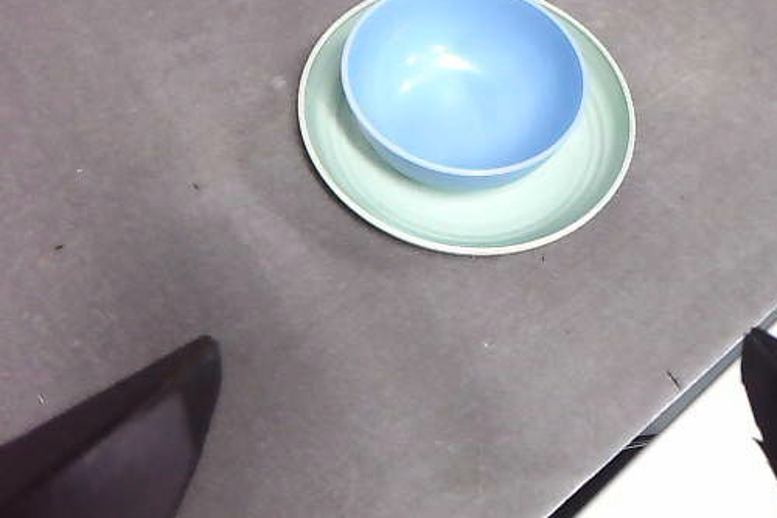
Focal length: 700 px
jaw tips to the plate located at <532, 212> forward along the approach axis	26.7 cm.
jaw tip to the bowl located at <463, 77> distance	33.8 cm.
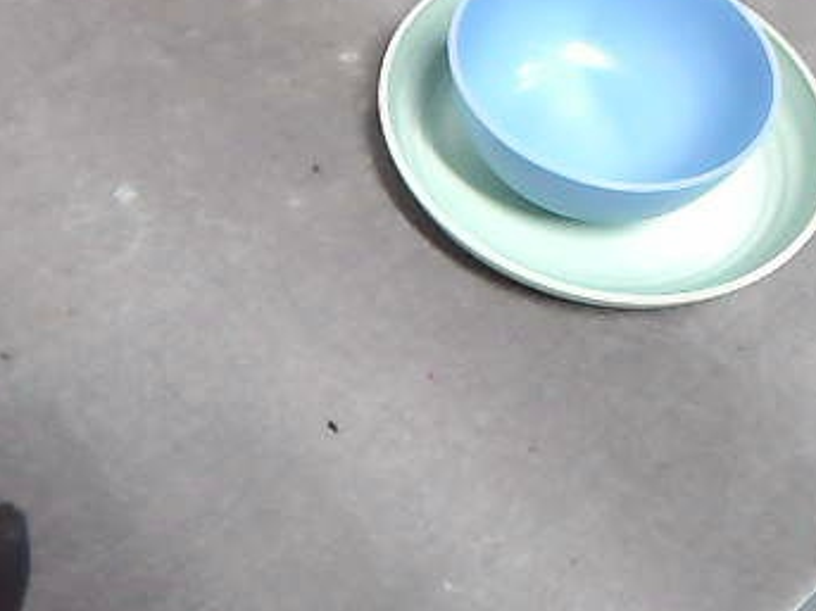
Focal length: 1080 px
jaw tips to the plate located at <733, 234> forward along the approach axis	34.0 cm.
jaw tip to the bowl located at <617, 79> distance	39.8 cm.
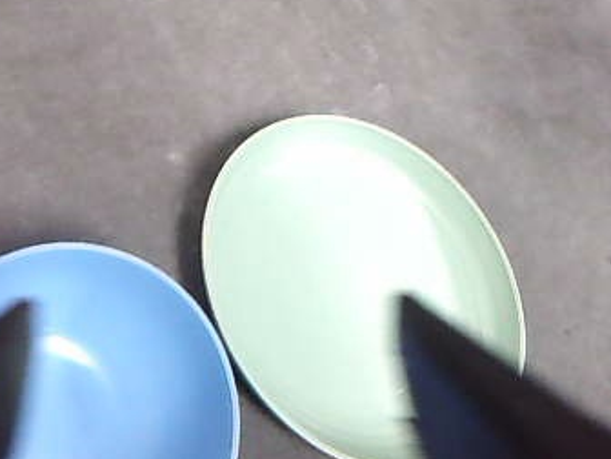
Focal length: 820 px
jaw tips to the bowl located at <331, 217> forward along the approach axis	32.6 cm.
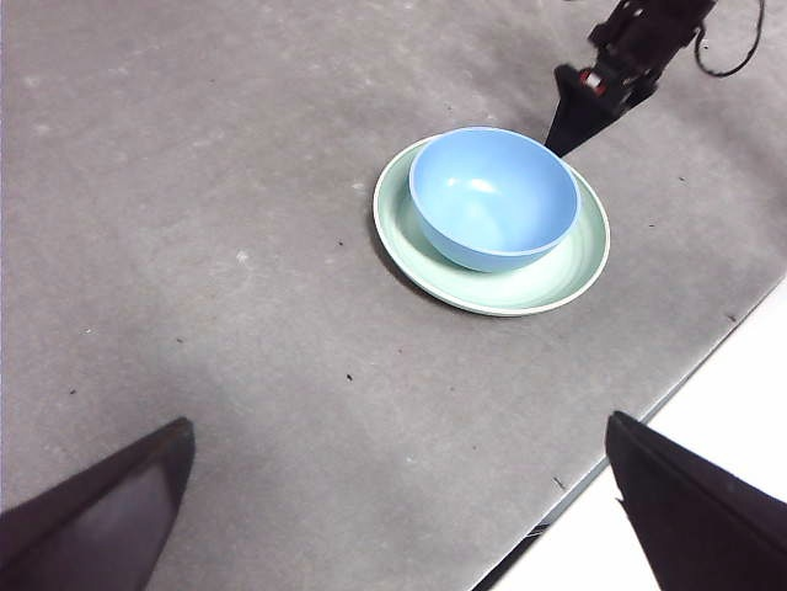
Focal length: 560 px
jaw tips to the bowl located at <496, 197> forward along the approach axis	38.9 cm.
